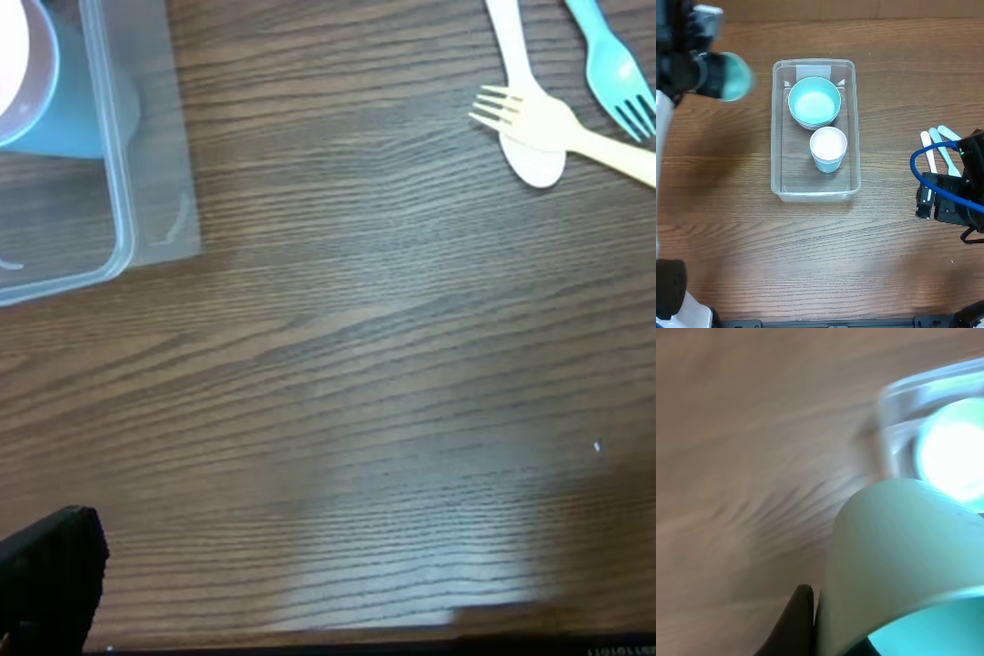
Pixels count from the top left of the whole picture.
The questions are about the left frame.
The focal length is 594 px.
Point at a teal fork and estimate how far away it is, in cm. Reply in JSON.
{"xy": [613, 67], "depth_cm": 29.5}
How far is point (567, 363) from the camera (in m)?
0.32
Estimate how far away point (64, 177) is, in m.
0.36
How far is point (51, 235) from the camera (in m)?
0.37
